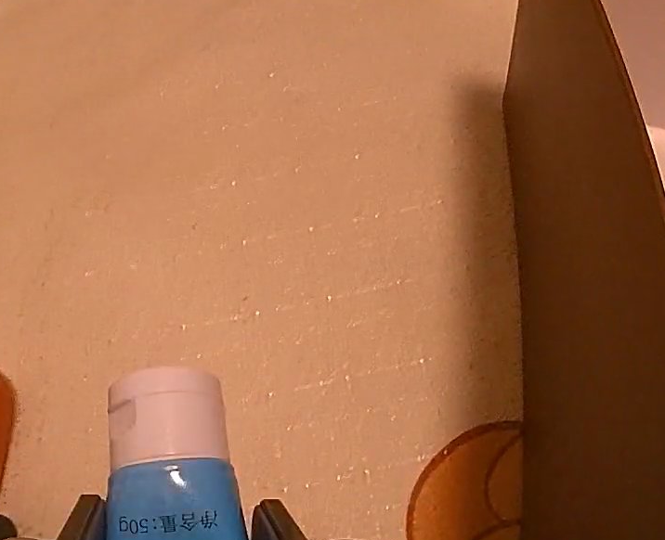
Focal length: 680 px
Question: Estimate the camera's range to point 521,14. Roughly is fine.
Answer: Looks like 26 cm.

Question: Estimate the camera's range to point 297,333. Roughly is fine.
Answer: Looks like 24 cm.

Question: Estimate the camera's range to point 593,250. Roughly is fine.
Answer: Looks like 16 cm.

